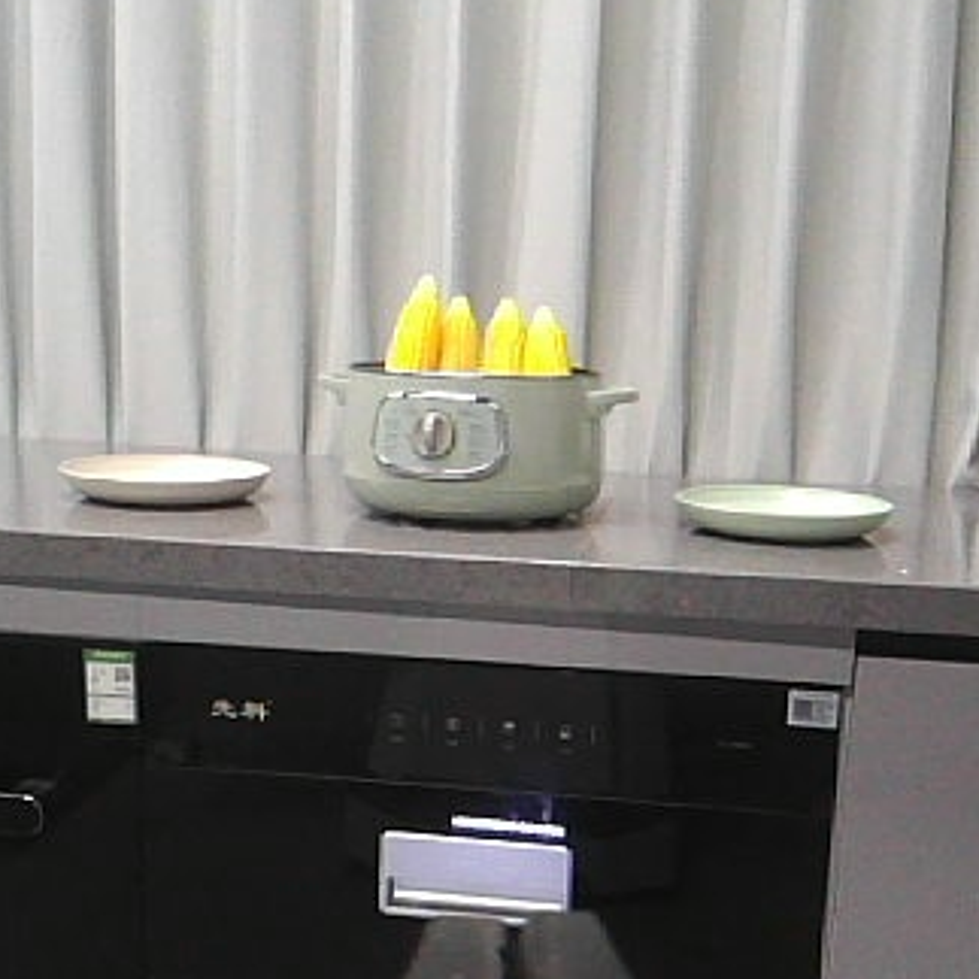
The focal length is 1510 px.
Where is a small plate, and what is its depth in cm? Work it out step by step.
Position in the image: (219, 483)
Edge pixels: (68, 480), (262, 480)
Size in pixels = 262 - 68 = 194 px
Real size ≈ 17.4 cm
Depth = focal length × real size / size in pixels = 1510 × 17.4 / 194 = 135.4 cm
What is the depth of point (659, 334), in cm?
175.3
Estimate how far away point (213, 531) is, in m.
1.275
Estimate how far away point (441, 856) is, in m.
1.282
